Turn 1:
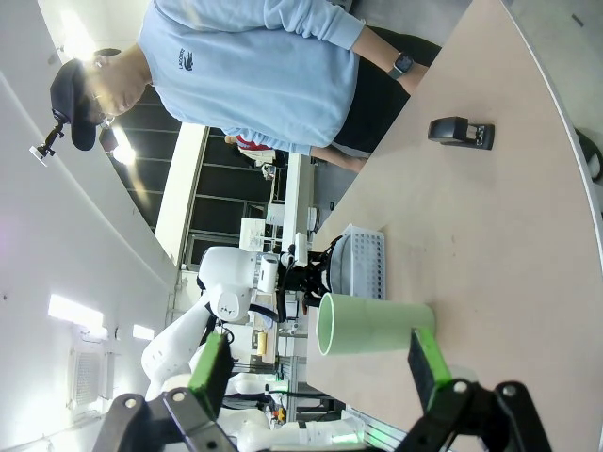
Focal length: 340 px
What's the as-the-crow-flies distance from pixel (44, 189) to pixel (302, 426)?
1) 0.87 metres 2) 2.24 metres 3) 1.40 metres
2)

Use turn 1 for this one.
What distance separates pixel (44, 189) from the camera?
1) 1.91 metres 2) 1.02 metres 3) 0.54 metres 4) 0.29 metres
1)

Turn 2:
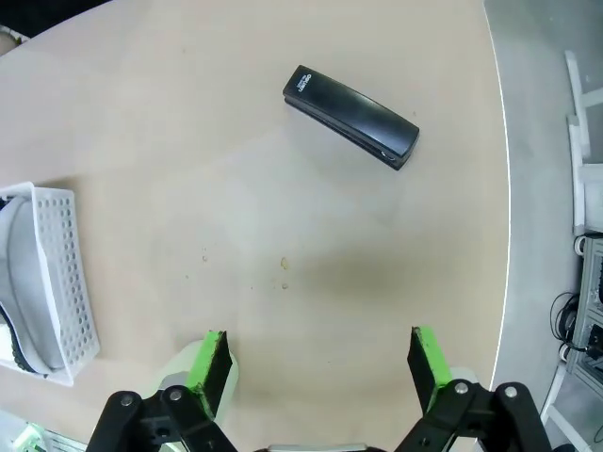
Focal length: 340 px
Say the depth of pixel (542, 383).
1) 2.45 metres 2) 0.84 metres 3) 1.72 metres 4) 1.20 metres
4)

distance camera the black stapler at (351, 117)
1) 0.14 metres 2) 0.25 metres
2)

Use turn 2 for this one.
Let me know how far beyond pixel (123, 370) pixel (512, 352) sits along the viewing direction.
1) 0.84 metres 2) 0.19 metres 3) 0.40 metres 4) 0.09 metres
1)

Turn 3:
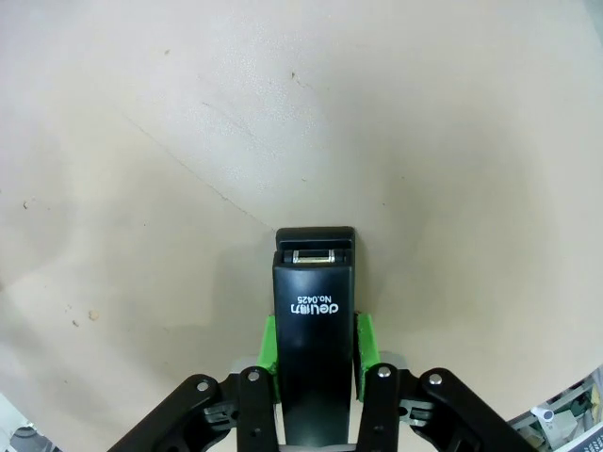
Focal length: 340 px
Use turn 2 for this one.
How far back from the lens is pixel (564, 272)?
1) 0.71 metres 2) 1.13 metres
2)

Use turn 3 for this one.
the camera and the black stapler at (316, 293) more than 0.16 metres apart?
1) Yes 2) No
2)

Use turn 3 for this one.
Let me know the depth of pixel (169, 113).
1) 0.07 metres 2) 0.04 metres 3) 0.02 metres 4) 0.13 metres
4)

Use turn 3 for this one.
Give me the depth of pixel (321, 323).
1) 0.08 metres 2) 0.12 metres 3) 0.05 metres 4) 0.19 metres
2)

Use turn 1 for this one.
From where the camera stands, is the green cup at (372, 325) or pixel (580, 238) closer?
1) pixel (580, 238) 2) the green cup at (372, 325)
1)

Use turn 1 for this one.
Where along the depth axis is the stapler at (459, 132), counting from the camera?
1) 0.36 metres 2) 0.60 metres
1)

